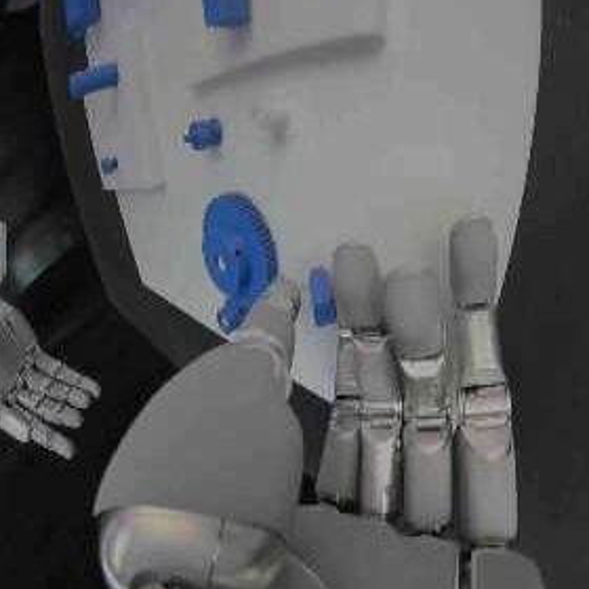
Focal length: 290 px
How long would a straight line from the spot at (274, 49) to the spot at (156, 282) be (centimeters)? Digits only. 27.6
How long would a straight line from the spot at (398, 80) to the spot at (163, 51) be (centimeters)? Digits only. 15.5
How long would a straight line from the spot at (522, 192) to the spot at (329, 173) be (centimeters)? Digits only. 7.9
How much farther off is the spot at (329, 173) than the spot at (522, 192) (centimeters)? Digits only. 4.8
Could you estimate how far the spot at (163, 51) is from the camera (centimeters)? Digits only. 15.7
